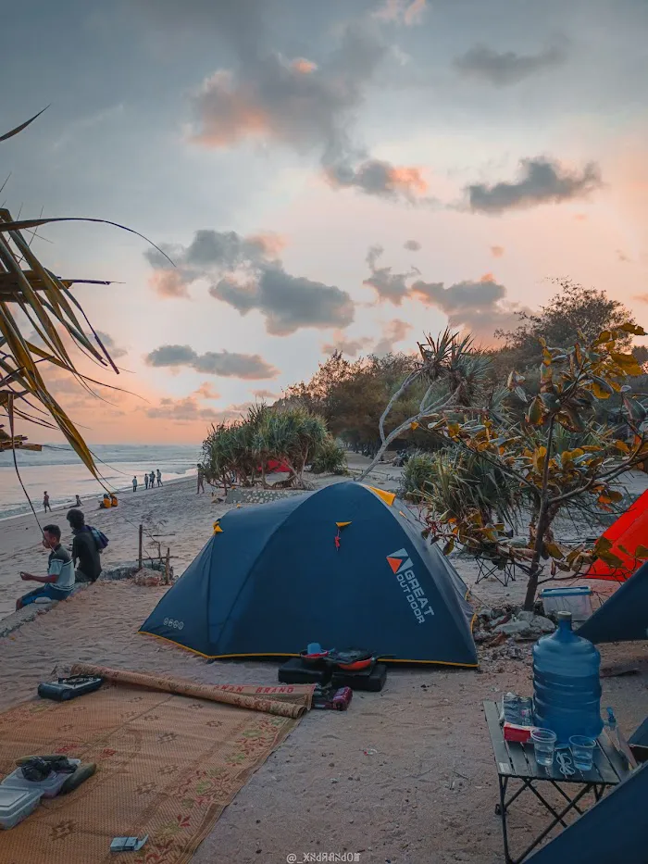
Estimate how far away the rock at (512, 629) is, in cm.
602.7
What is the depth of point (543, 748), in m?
2.75
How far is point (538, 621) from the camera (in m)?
6.10
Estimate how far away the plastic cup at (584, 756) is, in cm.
270.1
